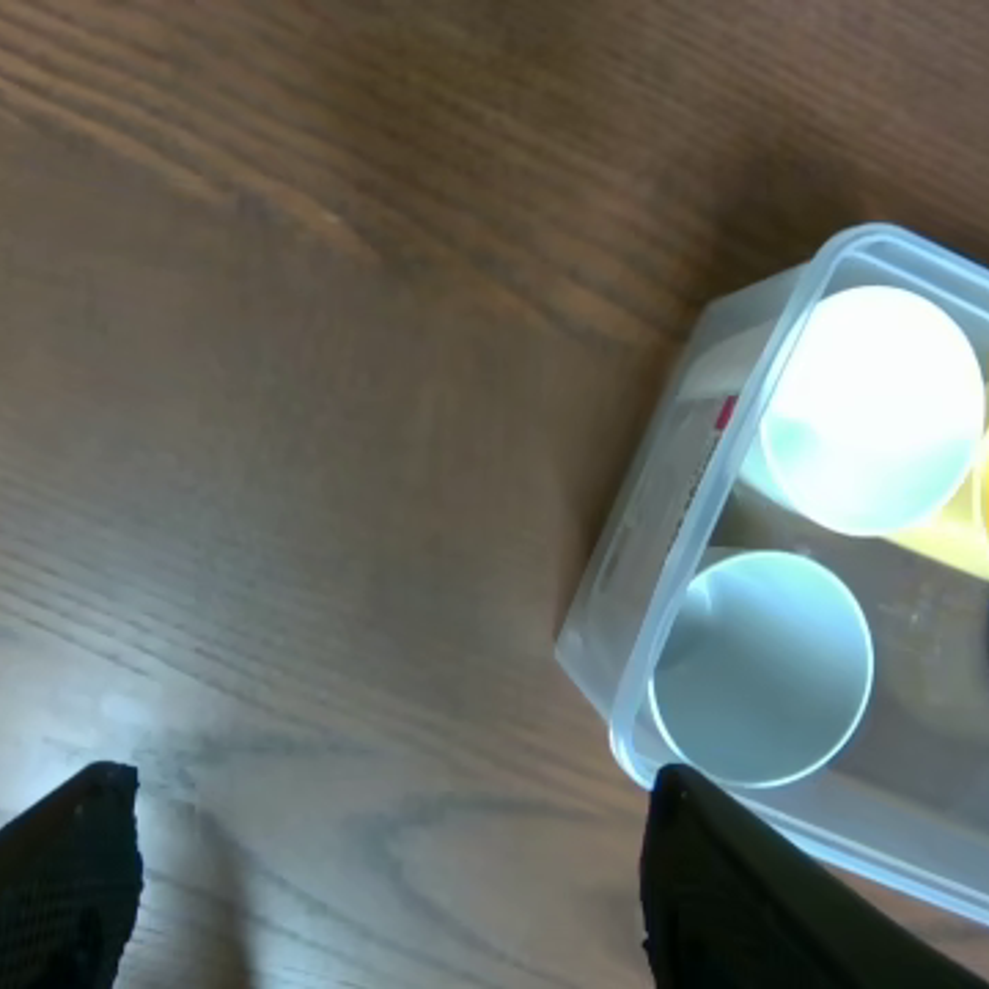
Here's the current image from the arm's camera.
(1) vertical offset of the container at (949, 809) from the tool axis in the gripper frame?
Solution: down: 22.8 centimetres
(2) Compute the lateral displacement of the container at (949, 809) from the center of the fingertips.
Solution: right: 25.6 centimetres
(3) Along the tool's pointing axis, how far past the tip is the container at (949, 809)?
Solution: 22.4 centimetres
